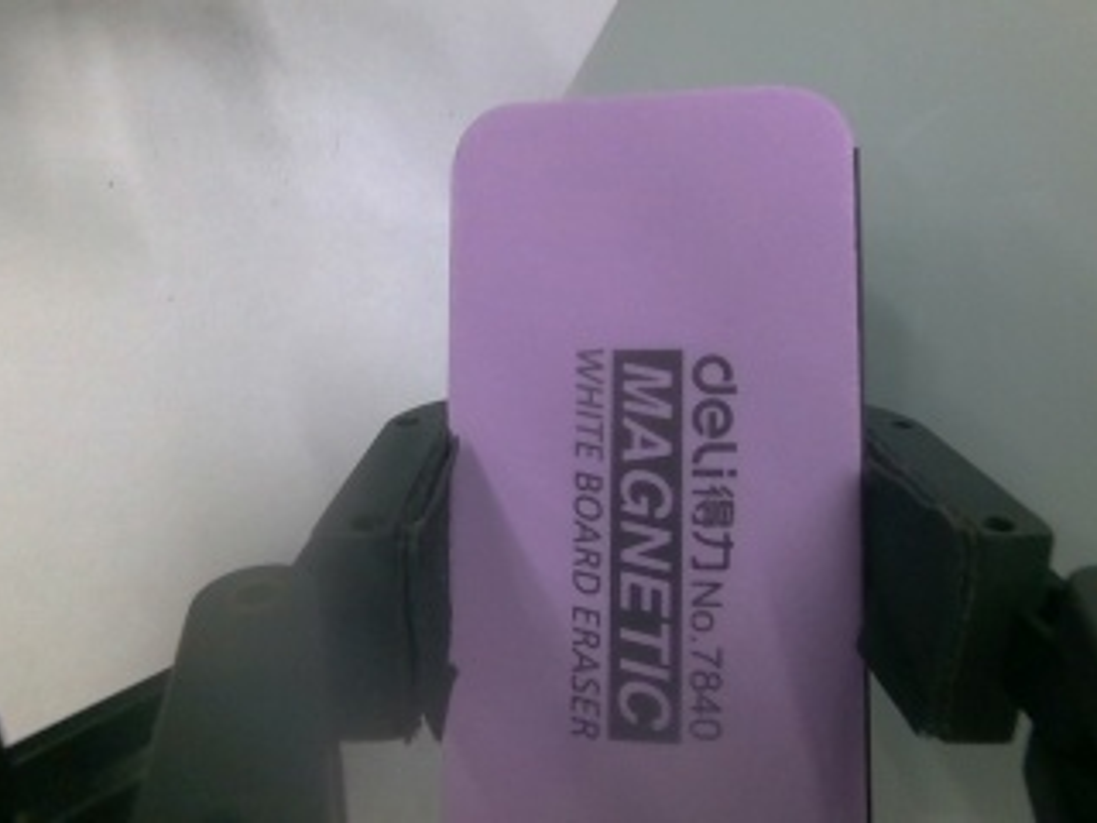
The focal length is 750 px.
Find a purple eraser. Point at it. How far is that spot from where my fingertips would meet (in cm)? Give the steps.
Where the fingertips would meet: at (637, 454), depth ≈ 11.2 cm
Purple eraser: at (656, 704), depth ≈ 7.5 cm
Forward = object depth − fingertip depth = 7.5 − 11.2 = -3.7 cm
Right of the fingertips ≈ -0.1 cm
Down from the fingertips ≈ 2.3 cm
Distance = √(forward² + right² + down²) = √((-3.7)² + (-0.1)² + 2.3²) = 4.4 cm
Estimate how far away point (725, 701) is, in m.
0.075
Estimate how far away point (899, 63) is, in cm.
11.5
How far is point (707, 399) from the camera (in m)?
0.079
